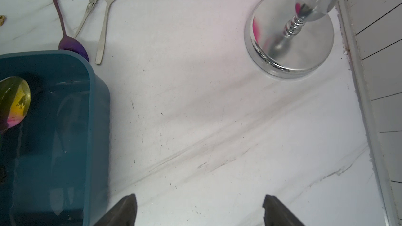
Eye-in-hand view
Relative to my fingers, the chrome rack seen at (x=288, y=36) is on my right.
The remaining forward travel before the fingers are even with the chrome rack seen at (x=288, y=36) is 23.2 cm.
